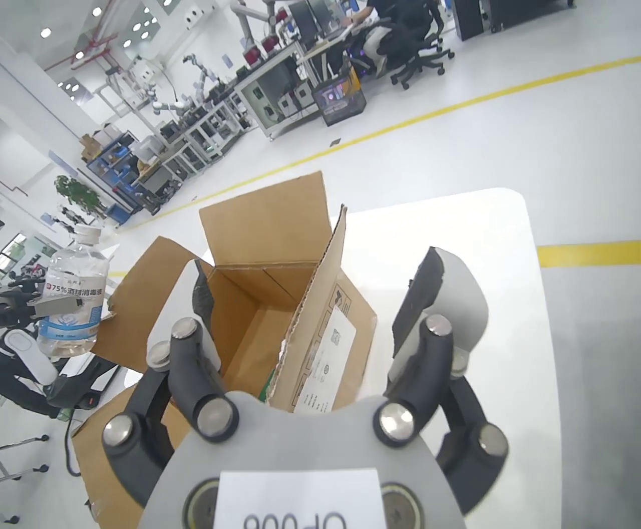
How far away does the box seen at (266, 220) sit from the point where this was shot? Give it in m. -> Around 0.368 meters
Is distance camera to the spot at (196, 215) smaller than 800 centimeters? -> Yes
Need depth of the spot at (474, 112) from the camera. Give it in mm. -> Around 1626 millimeters
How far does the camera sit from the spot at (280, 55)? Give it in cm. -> Around 282.8 centimeters
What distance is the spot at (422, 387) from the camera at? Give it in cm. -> Around 6.5 centimeters
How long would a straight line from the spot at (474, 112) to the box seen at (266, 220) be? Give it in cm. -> Around 202.1 centimeters
